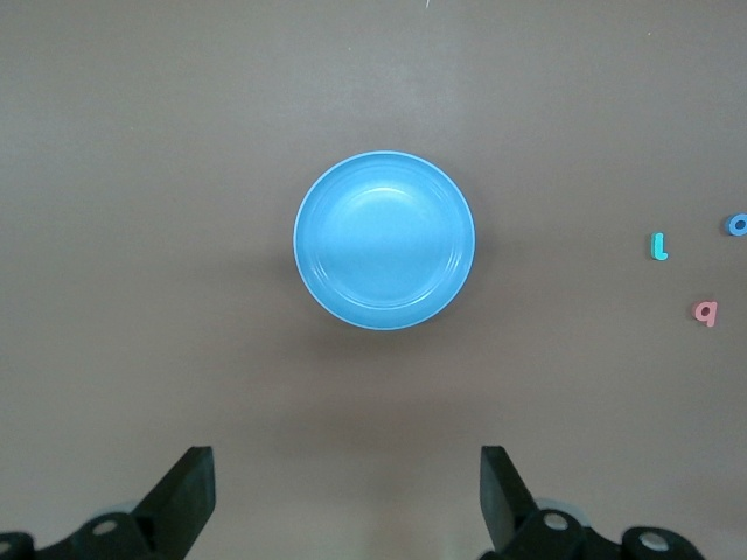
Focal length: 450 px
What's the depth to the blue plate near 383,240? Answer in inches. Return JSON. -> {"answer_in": 20.0}
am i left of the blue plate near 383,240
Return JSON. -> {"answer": true}
